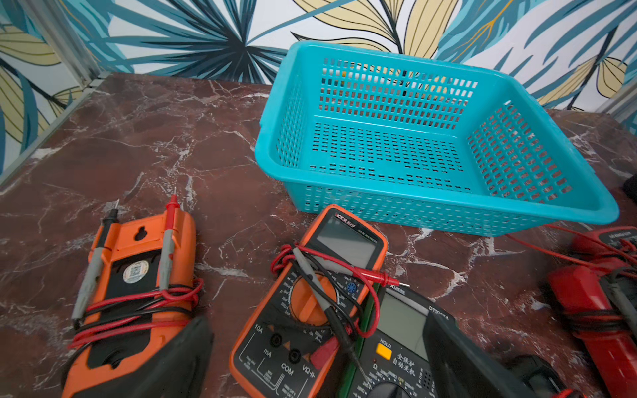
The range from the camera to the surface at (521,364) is 8.0 in.
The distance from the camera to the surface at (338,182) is 7.7 in.
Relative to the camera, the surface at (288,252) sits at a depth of 8.8 in.
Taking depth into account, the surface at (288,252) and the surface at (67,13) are 22.1 in apart.
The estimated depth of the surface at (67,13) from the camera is 15.3 in.
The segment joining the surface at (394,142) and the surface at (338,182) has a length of 9.5 in.
